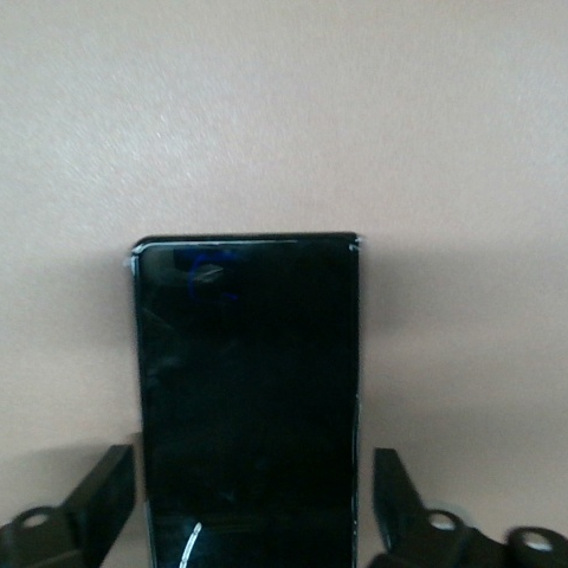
What's the depth to the phone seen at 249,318? approximately 4.7in
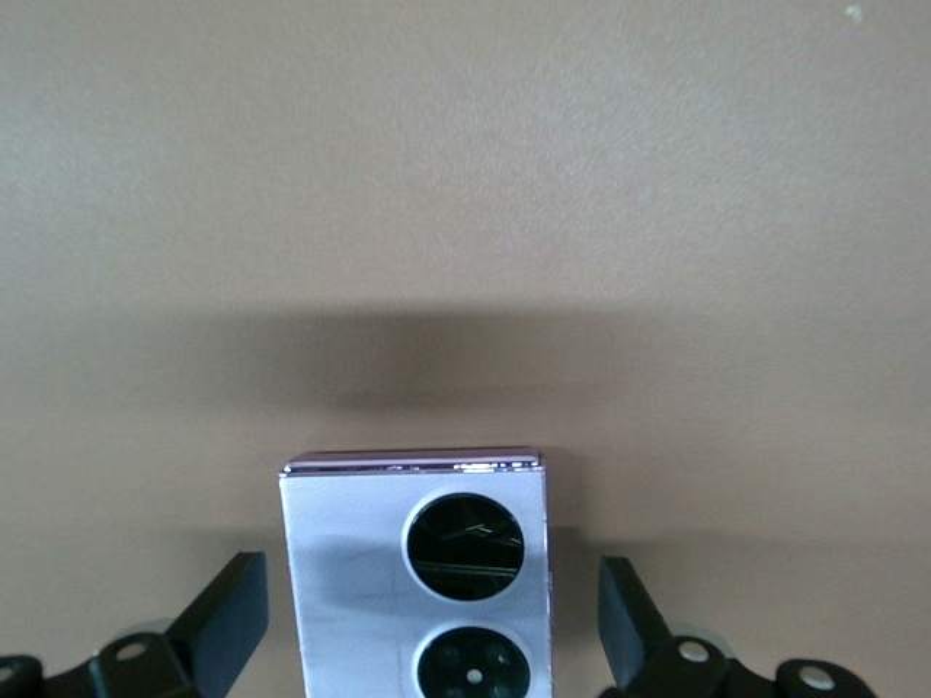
What's the depth to the phone? approximately 5.8in
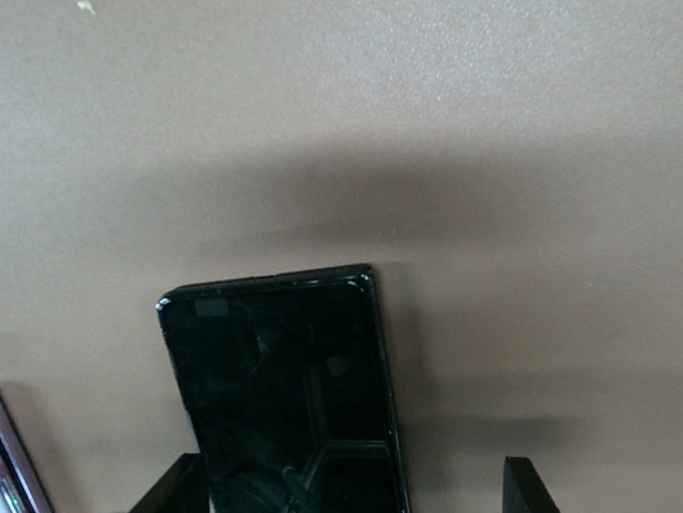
What's the depth to the phone seen at 279,357? approximately 6.1in
